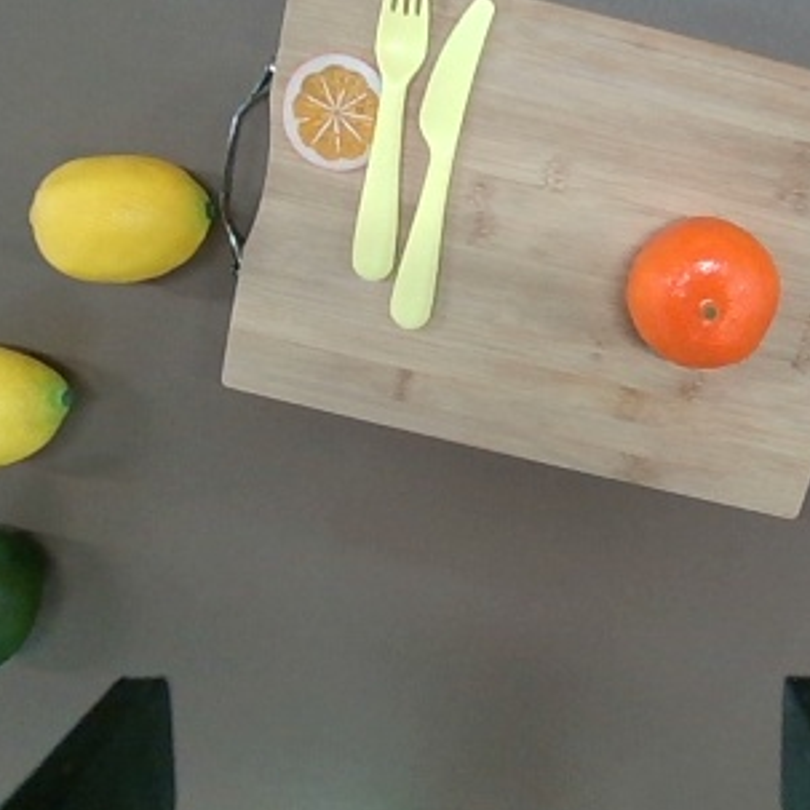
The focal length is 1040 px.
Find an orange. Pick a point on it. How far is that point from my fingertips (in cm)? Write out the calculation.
Where the fingertips would meet: at (480, 699), depth ~ 16.4 cm
Orange: at (701, 282), depth ~ 49.2 cm
Ahead = object depth - fingertip depth = 49.2 - 16.4 = 32.8 cm
Right of the fingertips ~ 8.4 cm
Down from the fingertips ~ -7.4 cm
Distance = sqrt(ahead**2 + right**2 + down**2) = sqrt(32.8**2 + 8.4**2 + (-7.4)**2) = 34.7 cm
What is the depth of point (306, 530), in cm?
60.0
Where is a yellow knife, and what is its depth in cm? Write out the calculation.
Pixel: (458, 68)
Opposite edges: (402, 327), (468, 5)
Size in pixels = sqrt((468 - 402)**2 + (327 - 5)**2) = 329 px
Actual size ~ 16.9 cm
Distance from the camera = focal length * actual size / size in pixels = 1040 * 16.9 / 329 = 53.4 cm
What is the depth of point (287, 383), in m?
0.569
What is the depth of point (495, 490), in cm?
59.3
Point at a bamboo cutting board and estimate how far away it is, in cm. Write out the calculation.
Pixel: (610, 129)
Opposite edges: (516, 456), (624, 23)
Size in pixels = sqrt((624 - 516)**2 + (456 - 23)**2) = 446 px
Actual size ~ 23.9 cm
Distance from the camera = focal length * actual size / size in pixels = 1040 * 23.9 / 446 = 55.7 cm
